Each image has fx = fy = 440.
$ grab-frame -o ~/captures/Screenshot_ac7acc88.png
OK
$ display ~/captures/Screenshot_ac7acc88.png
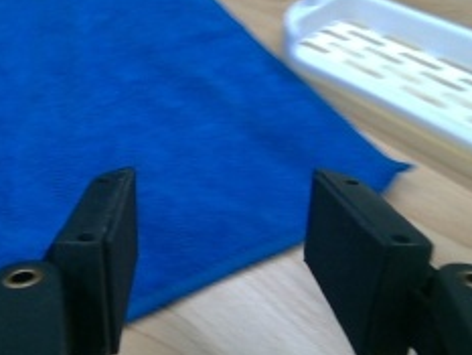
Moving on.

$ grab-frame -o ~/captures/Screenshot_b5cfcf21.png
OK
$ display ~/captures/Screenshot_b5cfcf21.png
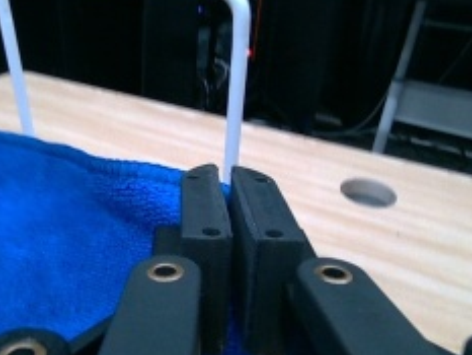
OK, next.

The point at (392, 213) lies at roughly sixteen inches from the camera.
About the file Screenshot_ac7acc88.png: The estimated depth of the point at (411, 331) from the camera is three inches.
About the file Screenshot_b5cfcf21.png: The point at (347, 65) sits seventy-eight inches from the camera.
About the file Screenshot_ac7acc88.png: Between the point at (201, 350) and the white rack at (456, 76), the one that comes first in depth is the point at (201, 350).
